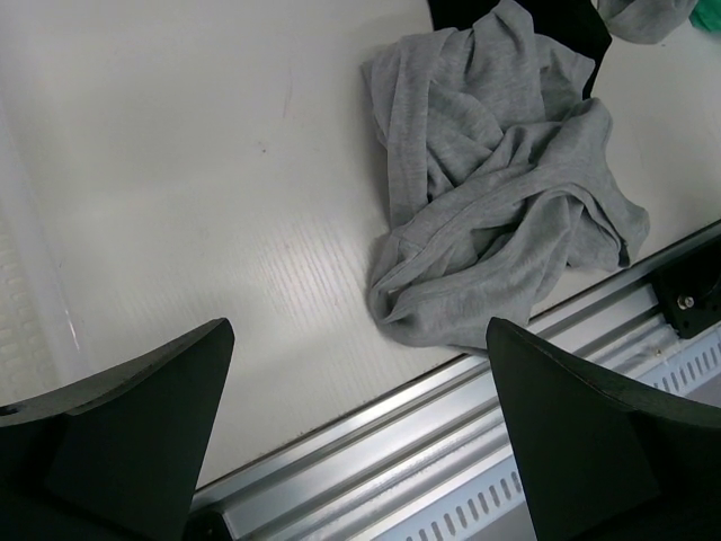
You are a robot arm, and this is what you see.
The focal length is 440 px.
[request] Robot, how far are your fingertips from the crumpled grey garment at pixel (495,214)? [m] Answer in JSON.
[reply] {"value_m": 0.196}
